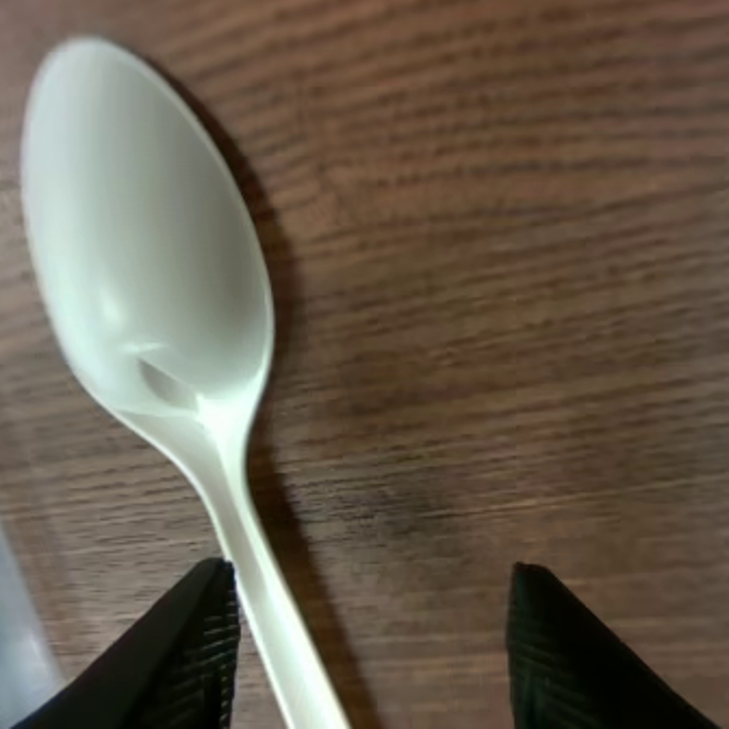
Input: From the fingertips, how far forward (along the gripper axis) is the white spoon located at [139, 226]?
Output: Close to 0.028 m.
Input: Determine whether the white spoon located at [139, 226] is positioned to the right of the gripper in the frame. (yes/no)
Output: No.
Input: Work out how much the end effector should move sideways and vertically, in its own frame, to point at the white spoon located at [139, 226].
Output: The gripper should go 0.034 m to the left and 0.043 m up.
